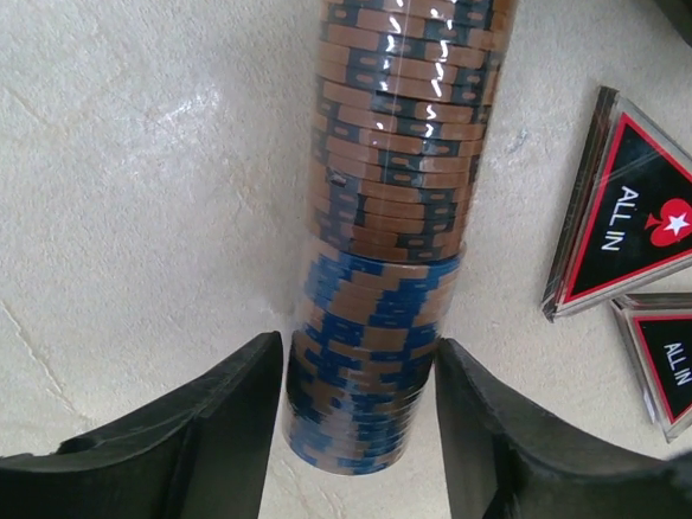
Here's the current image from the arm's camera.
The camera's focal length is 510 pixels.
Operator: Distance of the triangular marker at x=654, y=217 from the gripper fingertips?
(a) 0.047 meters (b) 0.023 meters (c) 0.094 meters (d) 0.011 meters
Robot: c
